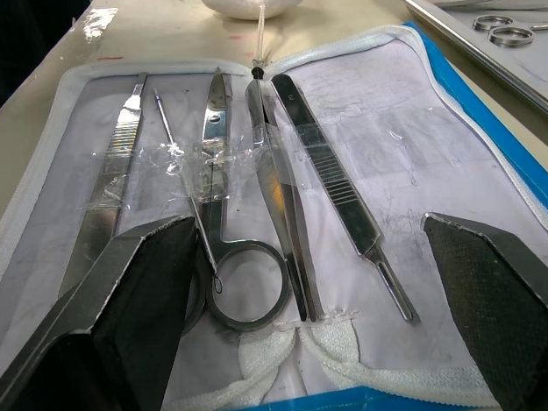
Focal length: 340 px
Operator: does the camera sit more than 0.3 metres from point column 300, row 87
Robot: no
Operator: does the camera sit more than 0.06 metres from point column 250, row 130
Robot: yes
Operator: does the camera sit more than 0.087 metres from point column 74, row 99
Robot: yes
Operator: does the camera sit more than 0.3 metres from point column 539, row 139
Robot: no
